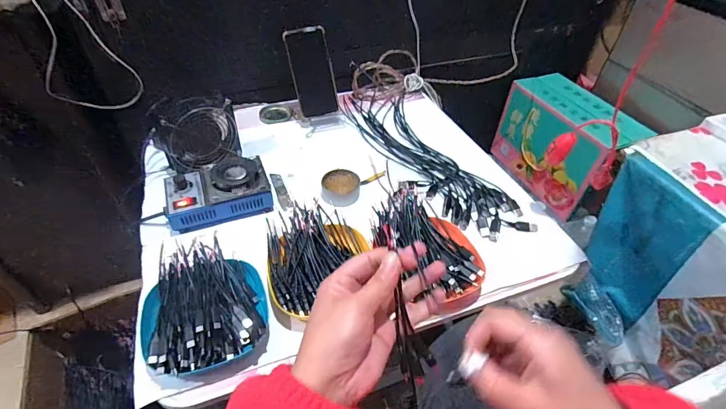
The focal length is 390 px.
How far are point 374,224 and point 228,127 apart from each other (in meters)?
0.319

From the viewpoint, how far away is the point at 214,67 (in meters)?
0.772

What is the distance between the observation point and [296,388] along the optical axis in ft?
0.878

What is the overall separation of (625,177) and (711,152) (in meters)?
0.159

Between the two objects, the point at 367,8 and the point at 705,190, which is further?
the point at 367,8

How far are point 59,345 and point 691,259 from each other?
115.9 cm

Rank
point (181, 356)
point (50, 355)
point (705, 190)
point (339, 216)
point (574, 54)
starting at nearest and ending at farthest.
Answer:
point (181, 356) → point (339, 216) → point (705, 190) → point (50, 355) → point (574, 54)

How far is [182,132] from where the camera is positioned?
2.073 feet

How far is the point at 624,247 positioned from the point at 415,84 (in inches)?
21.62

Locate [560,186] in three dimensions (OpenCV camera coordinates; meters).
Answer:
(0.500, -0.046, 0.997)

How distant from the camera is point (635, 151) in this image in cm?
72.4

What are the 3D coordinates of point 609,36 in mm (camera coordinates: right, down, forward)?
(625, -426, 997)

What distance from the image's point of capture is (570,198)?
3.211 ft

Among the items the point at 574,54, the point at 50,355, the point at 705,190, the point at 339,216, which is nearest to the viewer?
the point at 339,216

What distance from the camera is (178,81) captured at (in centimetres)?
74.6

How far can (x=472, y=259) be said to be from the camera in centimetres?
52.9

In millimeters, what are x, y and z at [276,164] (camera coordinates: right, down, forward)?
(-151, -70, 689)

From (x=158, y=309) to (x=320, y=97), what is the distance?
502mm

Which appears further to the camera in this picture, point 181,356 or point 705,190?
point 705,190

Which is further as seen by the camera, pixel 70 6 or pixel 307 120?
pixel 307 120

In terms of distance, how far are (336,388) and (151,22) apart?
69.7 centimetres

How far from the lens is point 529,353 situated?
284mm

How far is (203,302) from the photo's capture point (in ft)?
1.494
